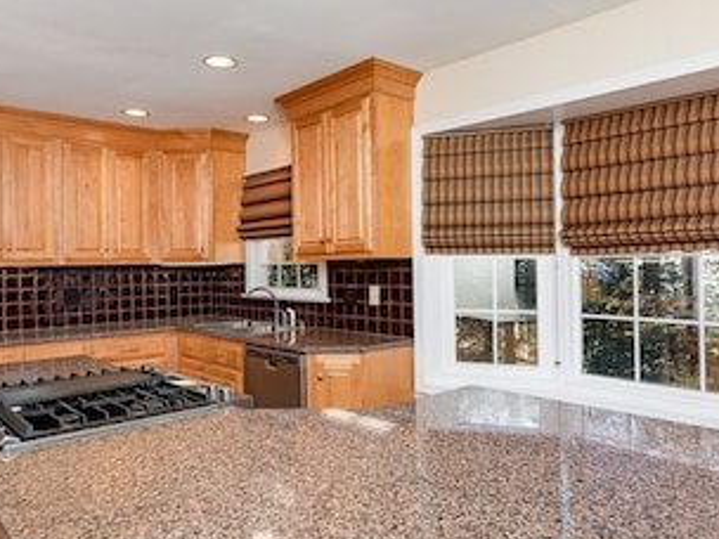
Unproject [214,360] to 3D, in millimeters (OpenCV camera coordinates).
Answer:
(-978, 607, 4009)

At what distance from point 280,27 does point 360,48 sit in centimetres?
45

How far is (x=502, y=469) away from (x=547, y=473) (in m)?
0.09

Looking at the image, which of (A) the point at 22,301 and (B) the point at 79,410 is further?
(A) the point at 22,301

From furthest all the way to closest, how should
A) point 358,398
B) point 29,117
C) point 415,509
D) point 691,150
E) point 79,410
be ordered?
point 29,117 → point 358,398 → point 691,150 → point 79,410 → point 415,509

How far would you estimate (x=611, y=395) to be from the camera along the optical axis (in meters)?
2.76

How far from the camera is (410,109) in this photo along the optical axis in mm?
3301

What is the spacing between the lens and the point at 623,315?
9.15 ft

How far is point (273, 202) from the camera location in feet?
13.8

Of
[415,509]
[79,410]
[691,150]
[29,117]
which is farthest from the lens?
[29,117]

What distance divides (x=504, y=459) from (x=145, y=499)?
0.75 meters

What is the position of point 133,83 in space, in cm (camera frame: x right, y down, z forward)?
(-126, -103, 333)

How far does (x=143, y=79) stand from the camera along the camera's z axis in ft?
10.7

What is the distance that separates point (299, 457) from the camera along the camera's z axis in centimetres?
135

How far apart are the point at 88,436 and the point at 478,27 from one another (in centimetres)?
223

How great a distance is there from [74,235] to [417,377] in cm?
252

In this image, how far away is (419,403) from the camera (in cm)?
182

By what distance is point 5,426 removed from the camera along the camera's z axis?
1.48 metres

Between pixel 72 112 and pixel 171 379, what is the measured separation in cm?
261

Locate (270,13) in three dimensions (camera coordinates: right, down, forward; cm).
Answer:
(-36, -104, 245)

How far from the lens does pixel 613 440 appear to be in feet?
4.87

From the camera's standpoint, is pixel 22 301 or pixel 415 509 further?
pixel 22 301

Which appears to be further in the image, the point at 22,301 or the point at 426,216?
the point at 22,301
